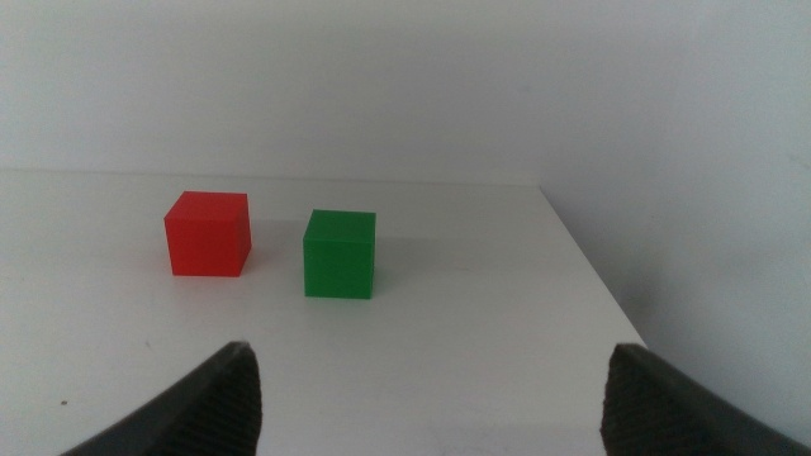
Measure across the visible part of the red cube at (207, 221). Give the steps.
Real size: about 6.9 cm
Opposite edges: (207, 191), (207, 275)
Size in the image = 275 - 191 = 84 px
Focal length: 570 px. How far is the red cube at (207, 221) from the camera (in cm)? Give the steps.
Depth = focal length * real size / size in the image = 570 * 6.9 / 84 = 46.8 cm
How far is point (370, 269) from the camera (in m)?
0.43
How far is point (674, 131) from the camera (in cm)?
64.3
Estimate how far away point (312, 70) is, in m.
0.59
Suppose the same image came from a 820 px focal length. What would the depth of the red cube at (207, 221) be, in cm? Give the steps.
Depth = focal length * real size / size in the image = 820 * 6.9 / 84 = 67.4 cm
